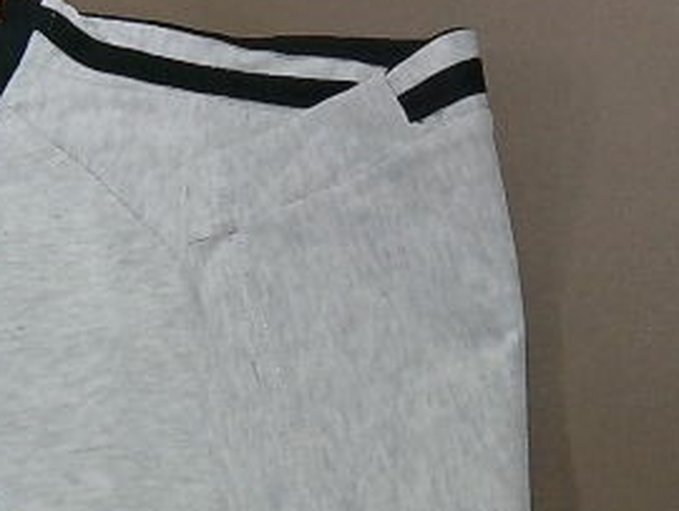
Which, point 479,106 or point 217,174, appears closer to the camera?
point 479,106

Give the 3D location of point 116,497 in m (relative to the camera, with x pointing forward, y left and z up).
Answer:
(0.399, 0.076, -0.083)

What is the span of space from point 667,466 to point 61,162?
254 mm

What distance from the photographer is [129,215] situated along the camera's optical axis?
1.434 feet

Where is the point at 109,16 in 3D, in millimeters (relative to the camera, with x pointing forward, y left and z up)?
(472, 94, 97)

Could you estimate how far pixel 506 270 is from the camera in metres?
0.37

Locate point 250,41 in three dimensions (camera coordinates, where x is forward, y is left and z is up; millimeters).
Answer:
(447, 34, 82)

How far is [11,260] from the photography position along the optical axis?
1.469 feet

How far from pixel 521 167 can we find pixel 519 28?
5.3 cm

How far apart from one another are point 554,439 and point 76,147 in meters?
0.22

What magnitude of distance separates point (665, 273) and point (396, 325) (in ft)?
0.29

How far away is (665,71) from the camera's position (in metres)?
0.39

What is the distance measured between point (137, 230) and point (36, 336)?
5.4cm

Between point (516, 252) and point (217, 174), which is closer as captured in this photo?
point (516, 252)

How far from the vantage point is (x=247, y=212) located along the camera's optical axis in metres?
0.42

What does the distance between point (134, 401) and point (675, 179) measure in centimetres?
19.8

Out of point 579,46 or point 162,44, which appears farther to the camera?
point 162,44

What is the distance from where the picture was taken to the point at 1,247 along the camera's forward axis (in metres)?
0.45

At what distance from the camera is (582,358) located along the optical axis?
36.4 centimetres

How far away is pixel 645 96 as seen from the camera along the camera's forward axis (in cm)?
38.7

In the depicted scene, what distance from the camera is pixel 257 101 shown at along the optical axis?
434 mm
